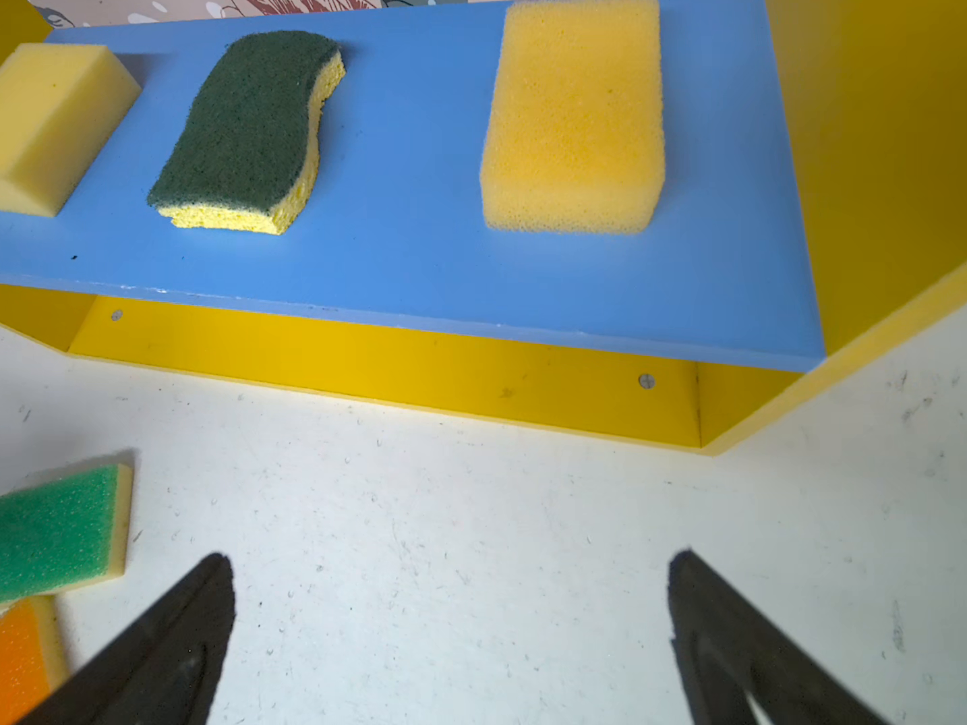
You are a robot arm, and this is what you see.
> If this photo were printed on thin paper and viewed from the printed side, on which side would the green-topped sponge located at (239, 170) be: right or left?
Left.
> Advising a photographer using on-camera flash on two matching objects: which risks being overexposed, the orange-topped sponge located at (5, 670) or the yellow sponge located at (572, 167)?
The yellow sponge.
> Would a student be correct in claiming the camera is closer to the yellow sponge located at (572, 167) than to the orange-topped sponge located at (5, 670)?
Yes.
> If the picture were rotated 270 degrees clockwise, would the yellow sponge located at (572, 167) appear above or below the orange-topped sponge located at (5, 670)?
Above.
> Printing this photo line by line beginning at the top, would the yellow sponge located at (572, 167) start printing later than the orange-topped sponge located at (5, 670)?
No.
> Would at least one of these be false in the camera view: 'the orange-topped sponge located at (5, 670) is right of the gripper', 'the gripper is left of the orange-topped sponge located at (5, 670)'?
Yes.
